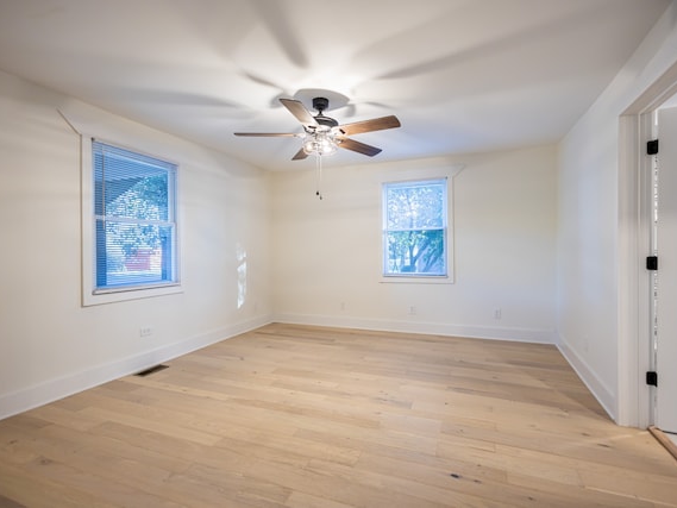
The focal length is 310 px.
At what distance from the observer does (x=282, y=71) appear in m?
2.25

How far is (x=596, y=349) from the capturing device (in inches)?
98.6

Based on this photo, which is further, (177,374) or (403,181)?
(403,181)

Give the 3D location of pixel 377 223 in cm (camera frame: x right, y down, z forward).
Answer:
(60, -47, 469)

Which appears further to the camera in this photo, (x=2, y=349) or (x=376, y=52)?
(x=2, y=349)

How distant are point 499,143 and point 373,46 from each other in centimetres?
249

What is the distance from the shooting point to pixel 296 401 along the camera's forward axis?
8.28 feet

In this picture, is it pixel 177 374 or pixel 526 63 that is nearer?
pixel 526 63

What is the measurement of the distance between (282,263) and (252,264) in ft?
1.78

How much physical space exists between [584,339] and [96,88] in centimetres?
469

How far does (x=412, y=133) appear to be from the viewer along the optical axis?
3418 mm

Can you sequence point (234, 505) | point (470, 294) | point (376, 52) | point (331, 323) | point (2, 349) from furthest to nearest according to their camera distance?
point (331, 323), point (470, 294), point (2, 349), point (376, 52), point (234, 505)

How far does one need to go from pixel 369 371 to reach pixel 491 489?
1.63 m

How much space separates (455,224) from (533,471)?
3125 mm

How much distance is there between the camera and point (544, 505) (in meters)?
1.43

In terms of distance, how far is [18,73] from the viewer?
7.82 feet

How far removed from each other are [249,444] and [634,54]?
11.4 feet

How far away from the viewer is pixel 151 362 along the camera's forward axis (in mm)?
3410

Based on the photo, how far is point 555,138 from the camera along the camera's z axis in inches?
140

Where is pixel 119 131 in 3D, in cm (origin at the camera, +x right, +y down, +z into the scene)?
(-210, -118, 310)

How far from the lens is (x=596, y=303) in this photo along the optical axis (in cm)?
251

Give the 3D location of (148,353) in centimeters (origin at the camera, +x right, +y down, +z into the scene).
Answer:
(-200, 105, 339)

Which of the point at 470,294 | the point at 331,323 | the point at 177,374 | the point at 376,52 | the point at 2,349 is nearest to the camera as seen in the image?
the point at 376,52
